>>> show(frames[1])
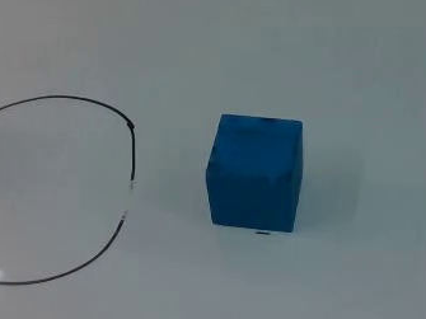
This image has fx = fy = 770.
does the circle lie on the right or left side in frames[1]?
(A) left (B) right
A
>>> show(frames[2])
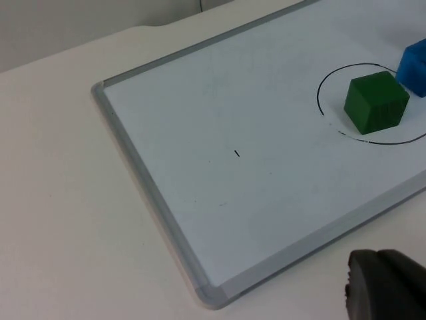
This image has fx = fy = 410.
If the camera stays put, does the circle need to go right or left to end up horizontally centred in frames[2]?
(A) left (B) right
A
